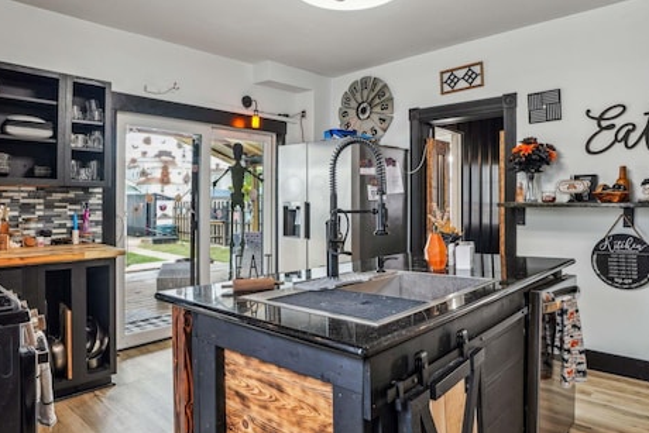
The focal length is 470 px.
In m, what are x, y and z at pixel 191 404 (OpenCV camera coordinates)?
(-0.45, 0.63, 1.62)

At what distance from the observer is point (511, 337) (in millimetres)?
1855

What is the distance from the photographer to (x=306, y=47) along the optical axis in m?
4.18

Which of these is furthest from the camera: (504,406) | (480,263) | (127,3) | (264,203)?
(264,203)

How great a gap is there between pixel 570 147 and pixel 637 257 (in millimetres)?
908

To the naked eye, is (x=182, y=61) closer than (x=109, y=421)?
No

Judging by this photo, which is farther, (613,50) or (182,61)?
(182,61)

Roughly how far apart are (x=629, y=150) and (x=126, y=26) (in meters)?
3.93

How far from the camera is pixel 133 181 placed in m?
3.98

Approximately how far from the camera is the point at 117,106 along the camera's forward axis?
147 inches

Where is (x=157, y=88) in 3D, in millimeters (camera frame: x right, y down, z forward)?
(-1464, -1128, 3996)

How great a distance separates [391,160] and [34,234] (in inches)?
118

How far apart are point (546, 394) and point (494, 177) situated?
12.4 ft

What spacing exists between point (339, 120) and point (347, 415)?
4.36 meters

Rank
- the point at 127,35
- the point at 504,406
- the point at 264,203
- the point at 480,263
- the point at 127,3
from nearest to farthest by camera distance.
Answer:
the point at 504,406, the point at 480,263, the point at 127,3, the point at 127,35, the point at 264,203

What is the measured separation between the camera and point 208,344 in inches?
60.0

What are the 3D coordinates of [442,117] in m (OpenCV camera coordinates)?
(1.11, -0.94, 4.35)

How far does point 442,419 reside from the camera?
1.35m

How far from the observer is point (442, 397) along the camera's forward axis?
1347 mm

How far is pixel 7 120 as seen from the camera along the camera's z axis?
9.93ft

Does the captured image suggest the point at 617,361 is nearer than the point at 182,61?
Yes

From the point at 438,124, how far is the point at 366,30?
1.41m

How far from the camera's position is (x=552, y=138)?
144 inches
